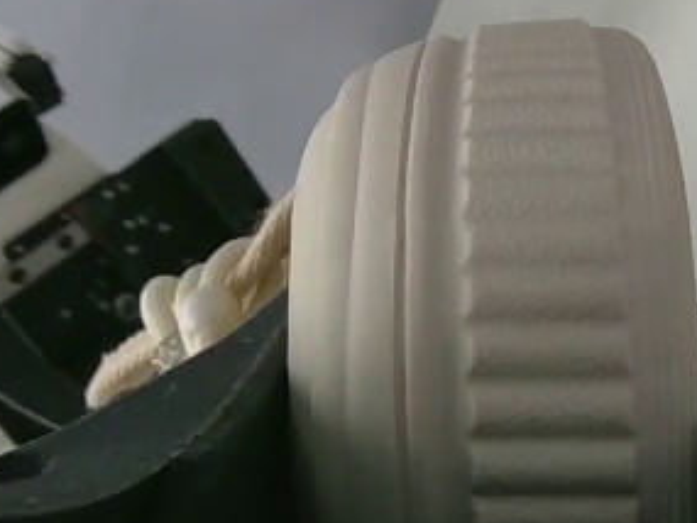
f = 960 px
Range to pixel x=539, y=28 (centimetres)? 11.0 centimetres
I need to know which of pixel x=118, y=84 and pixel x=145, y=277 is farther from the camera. pixel x=118, y=84
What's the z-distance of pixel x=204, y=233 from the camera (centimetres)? 39.0 centimetres
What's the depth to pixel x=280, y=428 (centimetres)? 9.9 centimetres
